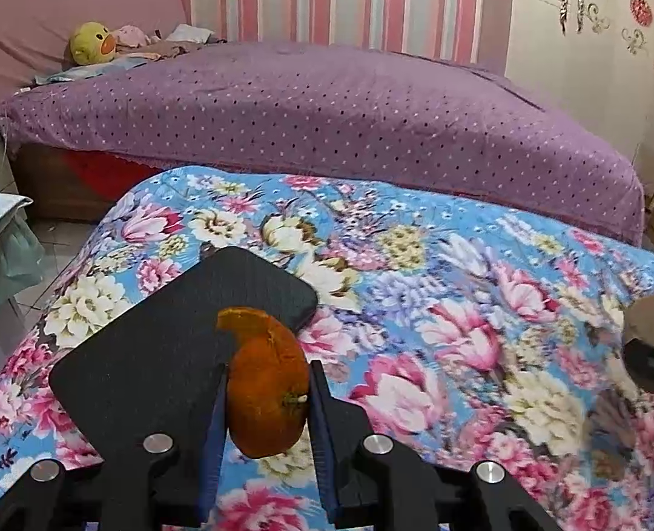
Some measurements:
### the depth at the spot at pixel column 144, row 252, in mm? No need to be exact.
249 mm.

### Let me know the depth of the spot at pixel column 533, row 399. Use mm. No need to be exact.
194 mm.

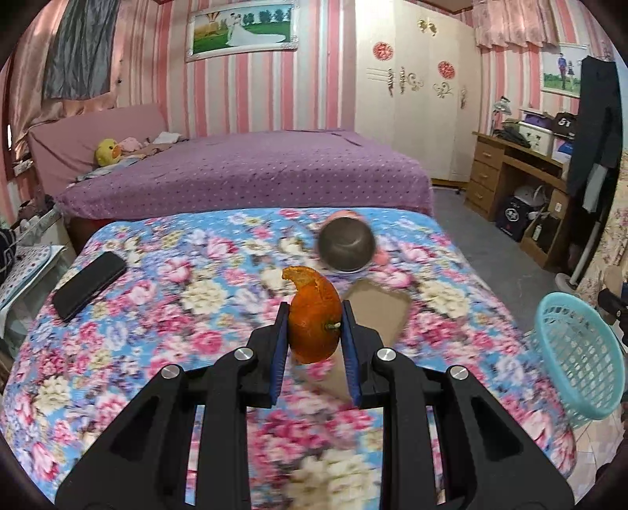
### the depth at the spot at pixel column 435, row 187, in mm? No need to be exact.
2408 mm.

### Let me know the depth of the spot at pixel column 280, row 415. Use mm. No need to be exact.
159 mm.

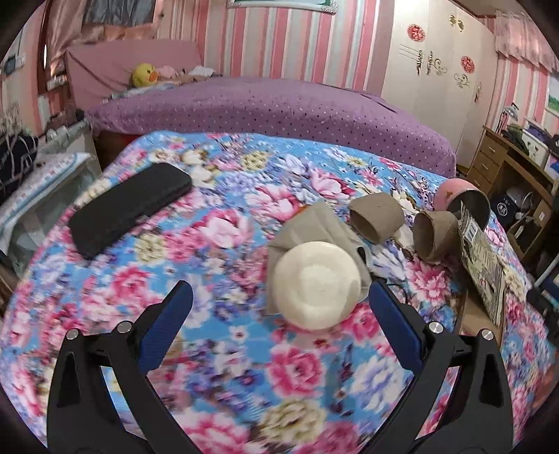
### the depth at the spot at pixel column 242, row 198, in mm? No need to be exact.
227 mm.

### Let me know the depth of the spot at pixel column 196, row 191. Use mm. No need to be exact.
231 mm.

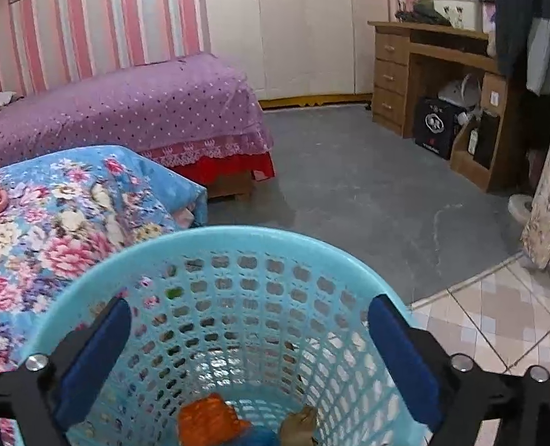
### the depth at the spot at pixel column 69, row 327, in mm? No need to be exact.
180 mm.

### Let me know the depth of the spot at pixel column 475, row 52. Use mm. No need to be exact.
1162 mm.

